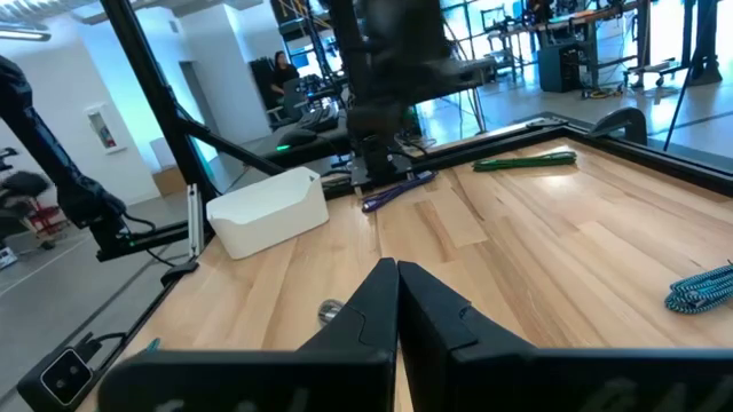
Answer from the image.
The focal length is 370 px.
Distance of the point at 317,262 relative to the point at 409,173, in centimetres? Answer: Looks like 29.8 centimetres.
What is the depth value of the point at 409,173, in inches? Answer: Somewhere near 28.9 inches.
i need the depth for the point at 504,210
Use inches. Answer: Close to 20.5 inches.
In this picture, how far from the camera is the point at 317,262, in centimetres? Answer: Around 52.8 centimetres.
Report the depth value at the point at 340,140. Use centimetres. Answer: 102.1 centimetres from the camera.
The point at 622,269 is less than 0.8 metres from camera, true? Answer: Yes.
